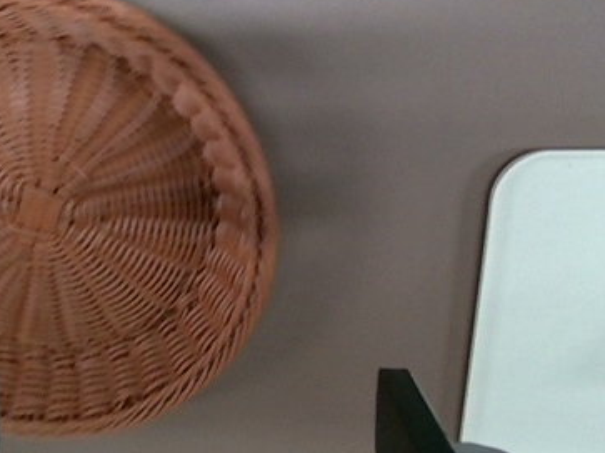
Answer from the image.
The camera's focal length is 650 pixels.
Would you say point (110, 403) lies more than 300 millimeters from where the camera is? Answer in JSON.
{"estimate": true}
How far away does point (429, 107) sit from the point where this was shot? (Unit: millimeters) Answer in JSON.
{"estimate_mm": 411}
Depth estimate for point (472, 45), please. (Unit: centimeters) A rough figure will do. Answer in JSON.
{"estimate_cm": 40}
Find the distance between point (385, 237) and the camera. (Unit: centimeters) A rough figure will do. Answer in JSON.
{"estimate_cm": 44}
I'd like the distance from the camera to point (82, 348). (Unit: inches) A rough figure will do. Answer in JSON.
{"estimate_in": 17}
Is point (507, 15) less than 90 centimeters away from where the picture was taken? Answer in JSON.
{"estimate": true}
